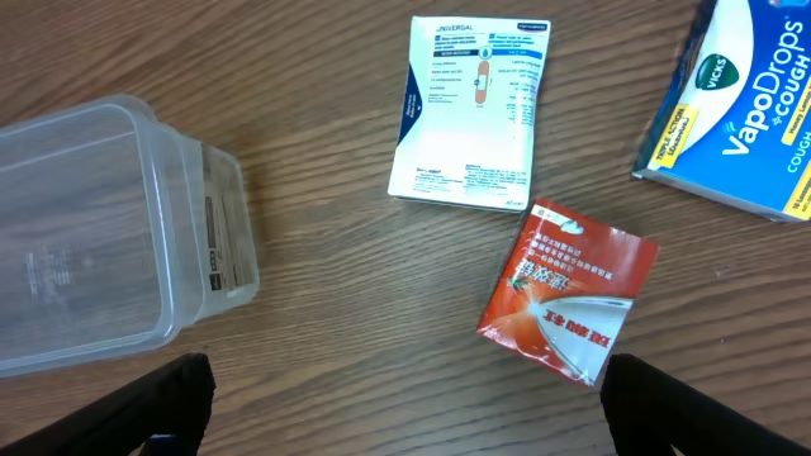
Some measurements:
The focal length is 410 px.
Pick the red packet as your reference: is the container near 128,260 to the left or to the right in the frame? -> left
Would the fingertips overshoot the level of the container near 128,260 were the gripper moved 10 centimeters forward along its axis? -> no
